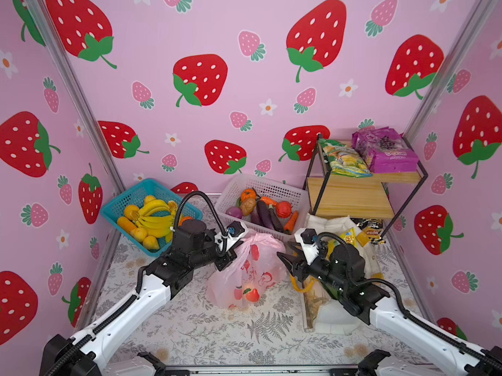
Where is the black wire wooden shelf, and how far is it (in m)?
(383, 195), 1.014 m
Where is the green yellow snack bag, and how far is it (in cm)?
(346, 161), 80.2 cm
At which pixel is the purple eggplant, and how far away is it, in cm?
(264, 217), 111.3 cm
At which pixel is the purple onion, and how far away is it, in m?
(235, 211), 1.116 m
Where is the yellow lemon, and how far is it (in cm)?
(149, 242), 103.1 cm
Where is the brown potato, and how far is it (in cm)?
(248, 205), 111.5 cm
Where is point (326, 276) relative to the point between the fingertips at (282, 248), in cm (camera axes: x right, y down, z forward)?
9.5, 6.1, -10.1
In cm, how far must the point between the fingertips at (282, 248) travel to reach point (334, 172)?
27.3
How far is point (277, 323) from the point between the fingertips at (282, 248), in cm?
27.5
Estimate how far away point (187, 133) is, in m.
1.042
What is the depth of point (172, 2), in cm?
73.4
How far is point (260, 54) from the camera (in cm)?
83.5
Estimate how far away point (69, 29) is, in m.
0.768
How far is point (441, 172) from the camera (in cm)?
87.7
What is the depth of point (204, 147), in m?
1.094
